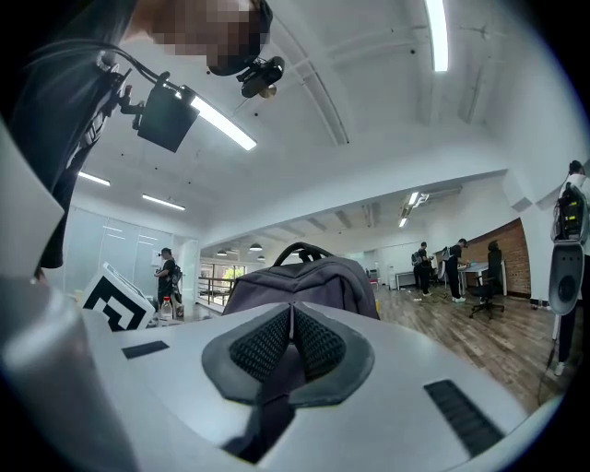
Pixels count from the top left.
the depth at pixel (320, 286) (m)?

about 0.21 m

Could you check if pixel (180, 161) is closer to the camera than 1.7 m? Return a boolean.

false

Check which of pixel (307, 277) and pixel (393, 249) is farther from the camera.

pixel (393, 249)

Order pixel (207, 152) and pixel (349, 129) by distance to the camera: which is closest?

pixel (349, 129)

Give me the depth of pixel (345, 182). I need it in m.

about 2.24 m

how far away is pixel (320, 286) from pixel (393, 249)
I need it in m.

about 5.98 m

How far are pixel (180, 161) and pixel (207, 152) from each other (m)?

about 0.90 m

How far does pixel (307, 277) sit from pixel (349, 129) (m)?

about 2.82 m

